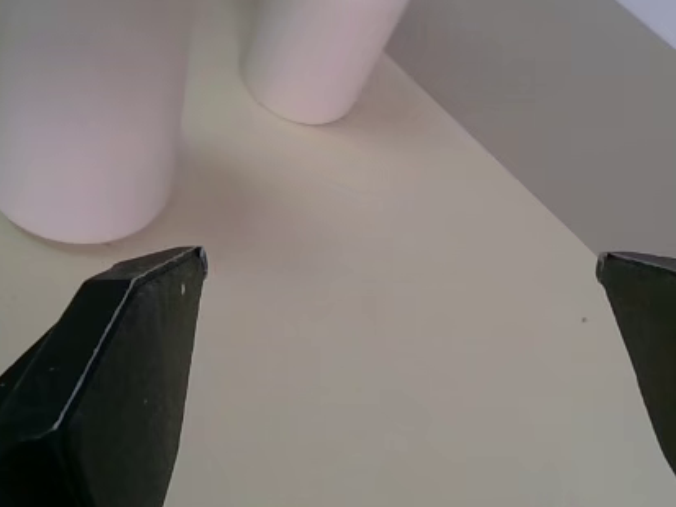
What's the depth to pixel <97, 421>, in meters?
0.06 meters
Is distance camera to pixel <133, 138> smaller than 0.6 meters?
Yep
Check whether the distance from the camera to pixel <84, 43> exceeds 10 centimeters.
Yep
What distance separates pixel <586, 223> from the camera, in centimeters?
49 centimeters
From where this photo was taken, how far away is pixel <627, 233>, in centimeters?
50 centimeters
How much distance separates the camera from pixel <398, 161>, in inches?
17 inches
